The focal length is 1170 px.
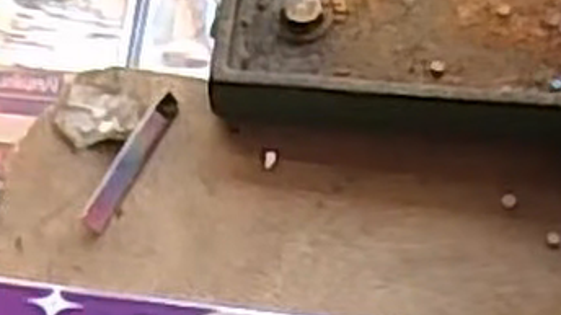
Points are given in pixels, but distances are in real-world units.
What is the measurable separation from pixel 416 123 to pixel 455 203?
0.031 meters

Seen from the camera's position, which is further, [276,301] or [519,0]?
[519,0]

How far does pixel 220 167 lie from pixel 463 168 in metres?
0.083

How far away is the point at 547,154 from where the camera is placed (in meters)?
0.400

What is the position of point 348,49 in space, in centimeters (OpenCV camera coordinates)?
(2.4, -3.8, 40.8)

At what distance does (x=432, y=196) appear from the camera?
39.6 cm

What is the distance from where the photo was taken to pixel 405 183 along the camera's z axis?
0.397 metres

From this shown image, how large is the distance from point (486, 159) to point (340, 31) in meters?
0.069

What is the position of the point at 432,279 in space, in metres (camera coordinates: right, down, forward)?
(0.050, 0.040, 0.383)

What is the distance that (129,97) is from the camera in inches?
16.17

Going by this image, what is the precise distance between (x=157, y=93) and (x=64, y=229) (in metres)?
0.056

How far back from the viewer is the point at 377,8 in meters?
0.417

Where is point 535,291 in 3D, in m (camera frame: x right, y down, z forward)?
(0.083, 0.044, 0.378)

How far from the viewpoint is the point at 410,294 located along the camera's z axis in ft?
1.247

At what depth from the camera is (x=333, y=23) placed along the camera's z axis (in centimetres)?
41.4

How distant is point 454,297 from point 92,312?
0.373 ft

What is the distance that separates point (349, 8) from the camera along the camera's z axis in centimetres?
41.7

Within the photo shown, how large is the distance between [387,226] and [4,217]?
0.409 ft

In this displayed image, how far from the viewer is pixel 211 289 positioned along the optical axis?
0.381 meters
